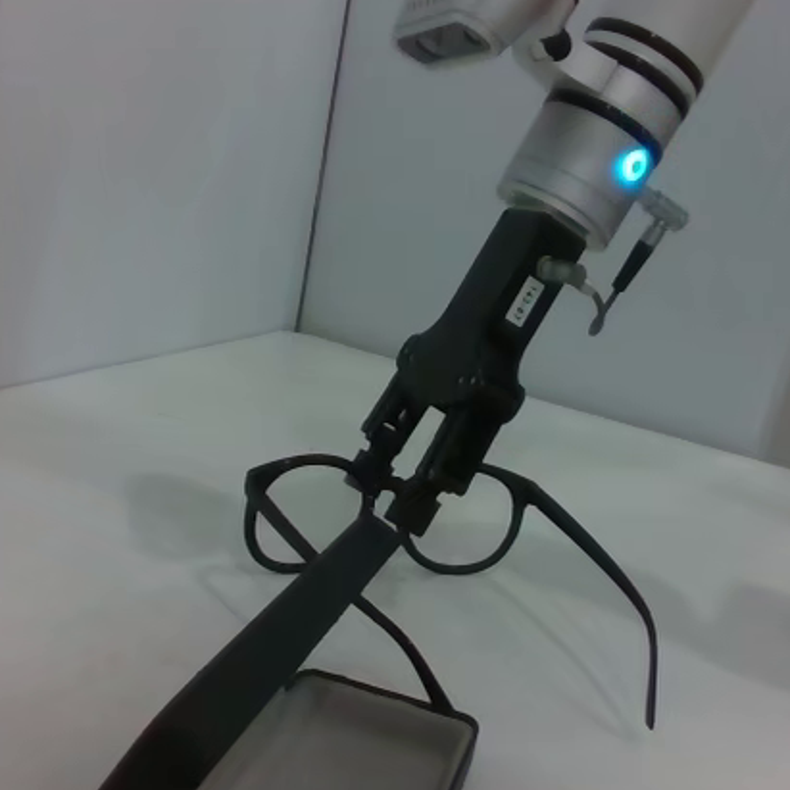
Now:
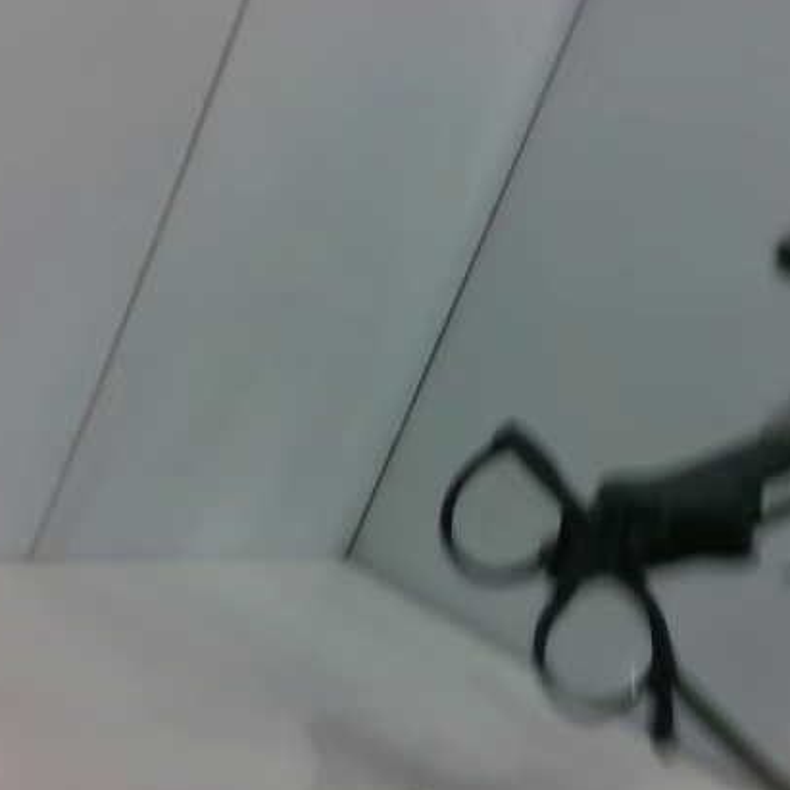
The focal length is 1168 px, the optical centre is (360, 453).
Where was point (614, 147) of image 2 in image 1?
out of view
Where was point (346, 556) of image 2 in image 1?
[296, 329]
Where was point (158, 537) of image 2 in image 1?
[90, 346]
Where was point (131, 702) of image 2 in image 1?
[90, 505]
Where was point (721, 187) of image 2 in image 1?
out of view
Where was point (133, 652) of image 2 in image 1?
[84, 459]
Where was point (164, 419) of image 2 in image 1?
[57, 222]
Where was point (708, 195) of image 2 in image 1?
out of view
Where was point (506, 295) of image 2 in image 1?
[391, 11]
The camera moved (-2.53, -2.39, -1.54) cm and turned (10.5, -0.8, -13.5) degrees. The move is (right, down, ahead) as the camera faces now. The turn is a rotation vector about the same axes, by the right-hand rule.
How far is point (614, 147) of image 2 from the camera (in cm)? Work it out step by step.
Same point in image 1: out of view, so can't triangulate
Depth by eye ≈ 95.0 cm
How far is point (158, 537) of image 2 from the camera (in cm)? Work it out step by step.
Same point in image 1: (90, 346)
Lens distortion: small
Without the rotation = (90, 346) rotated by (-10.5, 0.8, 13.5) degrees = (115, 501)
Parallax in x = 115 - 158 = -43 px
Pixels from centre = 115 - 360 = -245 px
Depth = (focal length × move right - pixels from centre × move ahead) / parallax = (1168 × (-2.53) - (-245) × (-1.54)) / (-43) = (-2955.04 - 377.3) / (-43) = -3332.34 / (-43) = 77.5 cm
